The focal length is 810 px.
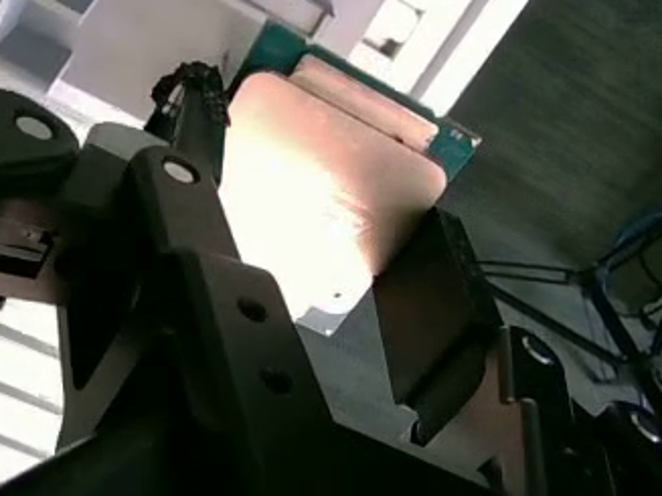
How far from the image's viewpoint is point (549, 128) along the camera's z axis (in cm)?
131.3

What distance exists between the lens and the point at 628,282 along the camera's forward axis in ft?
4.676

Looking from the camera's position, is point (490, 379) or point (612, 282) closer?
point (490, 379)

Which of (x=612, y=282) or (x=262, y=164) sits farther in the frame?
(x=612, y=282)

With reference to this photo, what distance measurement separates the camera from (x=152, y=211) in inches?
3.97

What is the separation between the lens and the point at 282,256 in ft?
0.519

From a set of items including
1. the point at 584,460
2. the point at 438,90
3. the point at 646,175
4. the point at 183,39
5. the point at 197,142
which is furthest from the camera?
the point at 646,175

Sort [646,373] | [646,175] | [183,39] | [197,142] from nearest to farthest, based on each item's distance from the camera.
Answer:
[197,142] → [183,39] → [646,373] → [646,175]

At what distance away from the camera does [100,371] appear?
10.0 centimetres

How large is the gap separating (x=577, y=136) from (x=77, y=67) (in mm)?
1102

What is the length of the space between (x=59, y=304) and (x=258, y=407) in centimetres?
4.6

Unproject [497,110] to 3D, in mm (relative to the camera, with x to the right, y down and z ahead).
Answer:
(260, -218, 1289)

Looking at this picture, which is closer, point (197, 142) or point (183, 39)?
point (197, 142)

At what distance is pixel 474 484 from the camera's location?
0.095 meters

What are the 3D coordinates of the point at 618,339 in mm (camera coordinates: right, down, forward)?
(405, 129, 1175)

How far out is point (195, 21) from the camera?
343 mm

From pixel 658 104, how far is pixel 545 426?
1316 mm

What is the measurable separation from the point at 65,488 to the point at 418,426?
76 millimetres

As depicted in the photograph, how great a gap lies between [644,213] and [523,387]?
139.5 centimetres

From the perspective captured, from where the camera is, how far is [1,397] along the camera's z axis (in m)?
0.456

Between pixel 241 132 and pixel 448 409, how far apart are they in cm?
5.9

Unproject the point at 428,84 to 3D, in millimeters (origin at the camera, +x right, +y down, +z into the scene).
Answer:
(44, -75, 372)

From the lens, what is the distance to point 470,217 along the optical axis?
139.7cm
